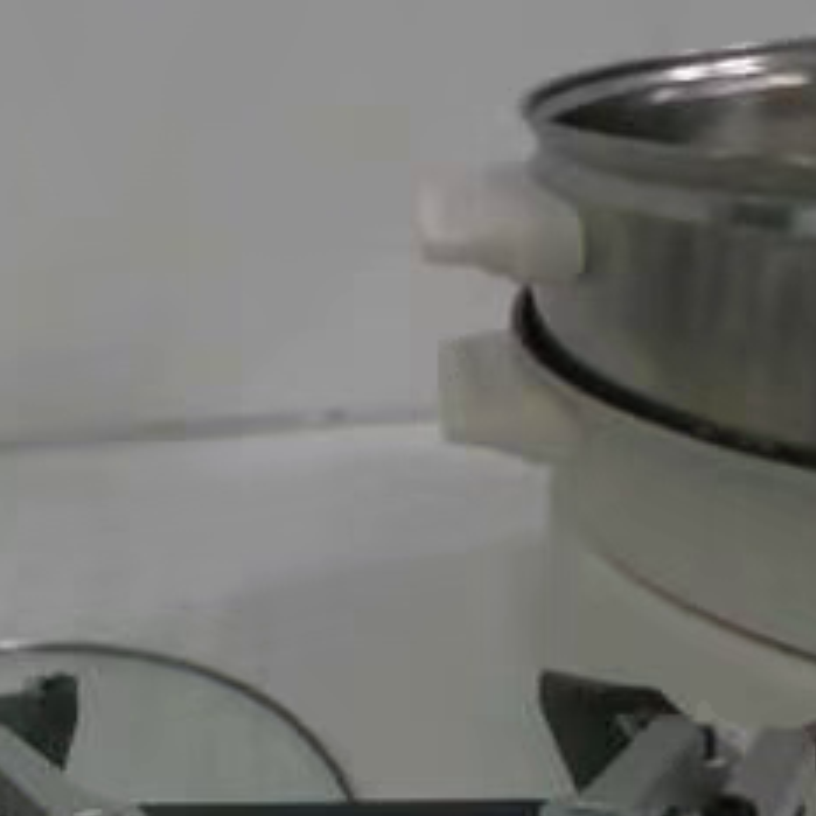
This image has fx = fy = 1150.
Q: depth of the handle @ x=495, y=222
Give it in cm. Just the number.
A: 33.3
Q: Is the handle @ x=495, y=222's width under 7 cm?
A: yes
